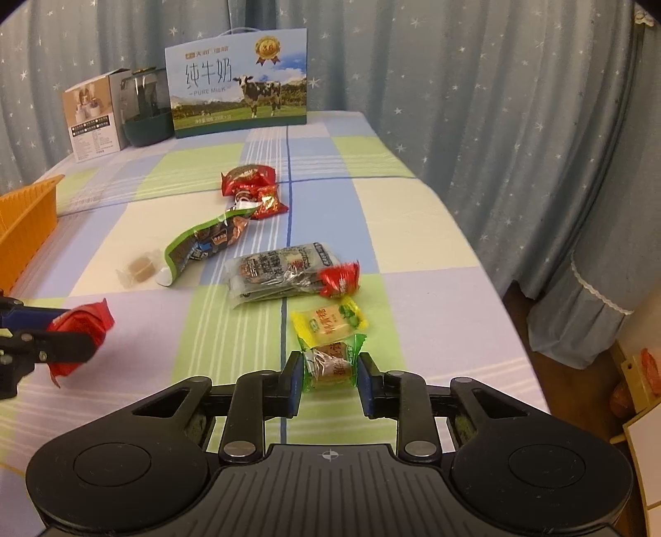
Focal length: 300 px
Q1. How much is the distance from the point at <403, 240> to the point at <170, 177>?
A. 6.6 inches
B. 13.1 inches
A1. B. 13.1 inches

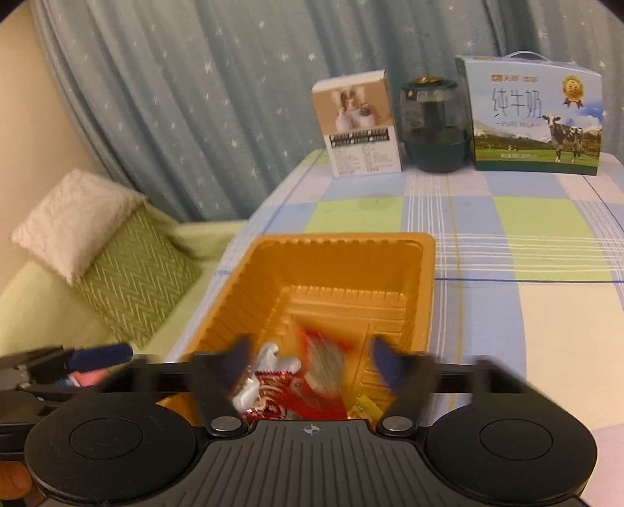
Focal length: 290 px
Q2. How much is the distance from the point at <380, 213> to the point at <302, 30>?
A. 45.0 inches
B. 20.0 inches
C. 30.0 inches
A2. B. 20.0 inches

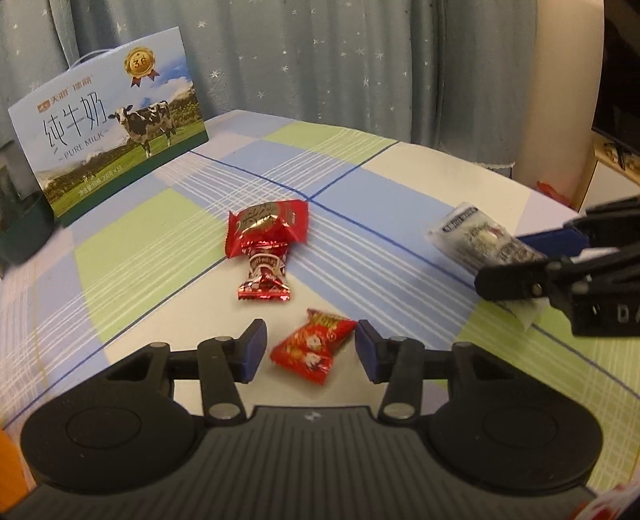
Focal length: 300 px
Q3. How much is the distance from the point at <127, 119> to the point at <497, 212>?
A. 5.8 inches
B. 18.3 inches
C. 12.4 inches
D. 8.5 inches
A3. B. 18.3 inches

